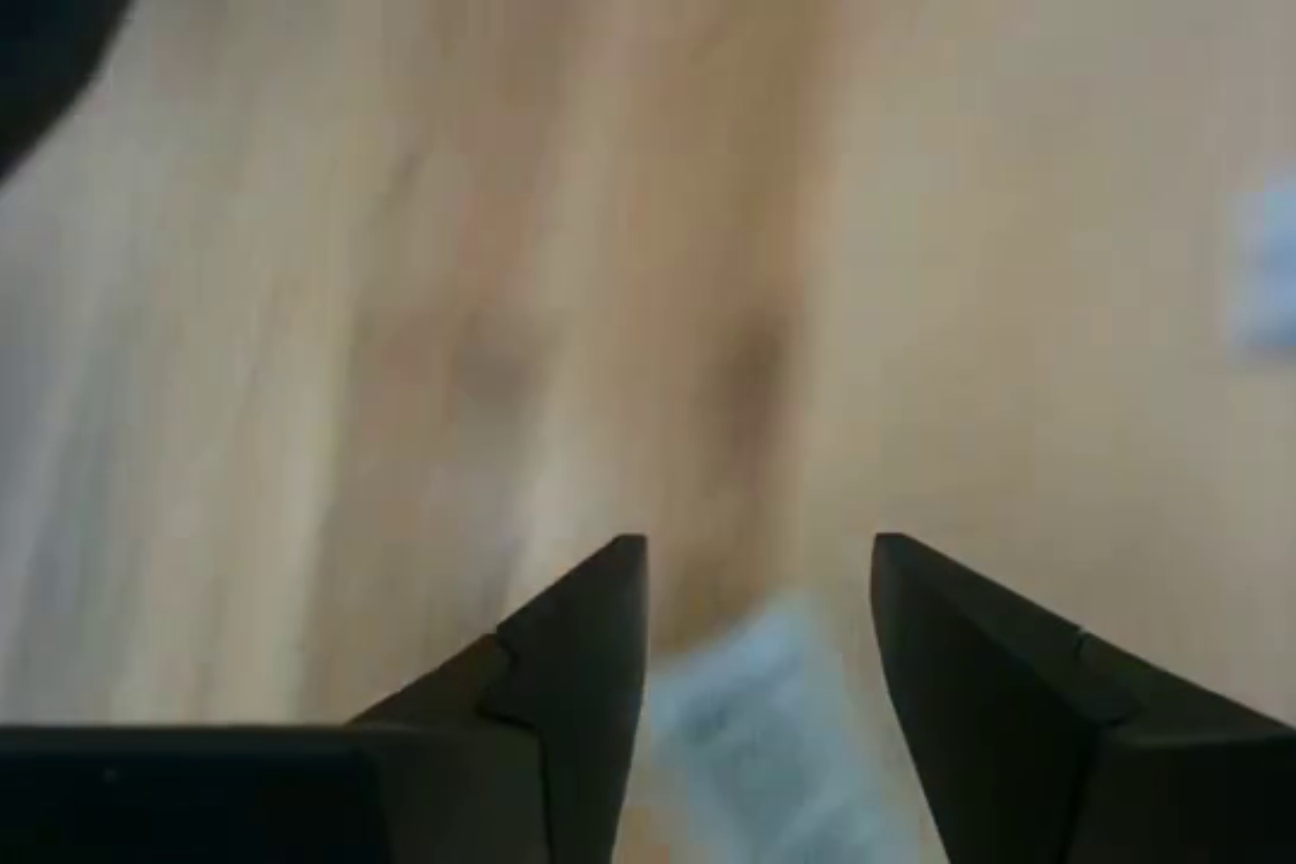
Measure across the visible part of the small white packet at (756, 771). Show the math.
Physical size ≈ 3.1 cm
Opposite edges: (684, 803), (858, 727)
Size in the image = √((858 - 684)² + (803 - 727)²) = 190 px
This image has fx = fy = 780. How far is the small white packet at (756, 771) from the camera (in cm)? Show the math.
Depth = focal length · physical size / size in the image = 780 · 3.1 / 190 = 12.7 cm
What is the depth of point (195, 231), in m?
0.15
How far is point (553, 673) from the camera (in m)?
0.07
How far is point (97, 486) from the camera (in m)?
0.14
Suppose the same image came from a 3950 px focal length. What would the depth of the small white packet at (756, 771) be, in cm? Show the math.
Depth = focal length · physical size / size in the image = 3950 · 3.1 / 190 = 64.4 cm
